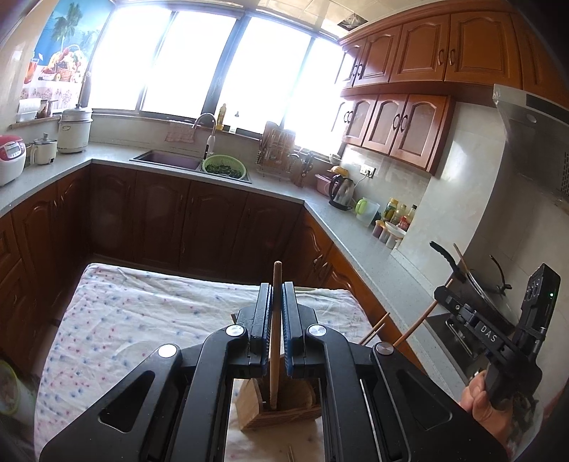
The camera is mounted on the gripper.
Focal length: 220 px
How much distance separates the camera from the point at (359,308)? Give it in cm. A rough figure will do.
64 centimetres

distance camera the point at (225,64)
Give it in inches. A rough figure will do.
58 inches

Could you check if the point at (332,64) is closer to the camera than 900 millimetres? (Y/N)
N

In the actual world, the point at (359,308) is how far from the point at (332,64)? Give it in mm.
2139 millimetres

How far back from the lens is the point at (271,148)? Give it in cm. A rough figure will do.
157 centimetres

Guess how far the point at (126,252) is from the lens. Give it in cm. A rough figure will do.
131 centimetres

